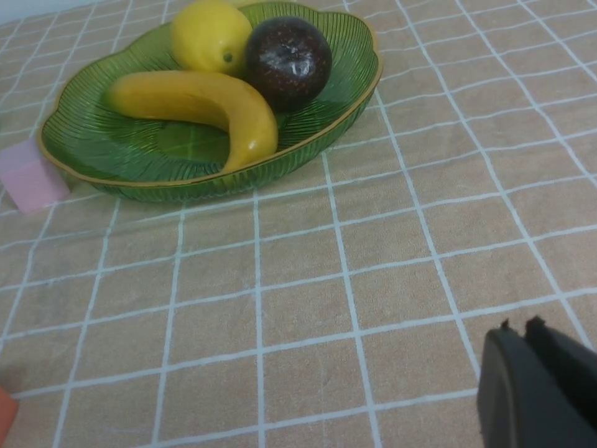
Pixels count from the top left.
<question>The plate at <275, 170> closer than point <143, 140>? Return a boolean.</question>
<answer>True</answer>
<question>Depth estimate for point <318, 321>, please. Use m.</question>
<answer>Somewhere near 0.283 m.</answer>
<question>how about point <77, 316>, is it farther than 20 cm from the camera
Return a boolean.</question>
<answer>True</answer>
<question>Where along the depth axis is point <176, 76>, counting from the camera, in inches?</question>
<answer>Point <176, 76> sits about 16.5 in away.</answer>
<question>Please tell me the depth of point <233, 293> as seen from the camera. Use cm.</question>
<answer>Approximately 30.9 cm.</answer>
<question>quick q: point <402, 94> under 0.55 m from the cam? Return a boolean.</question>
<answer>True</answer>
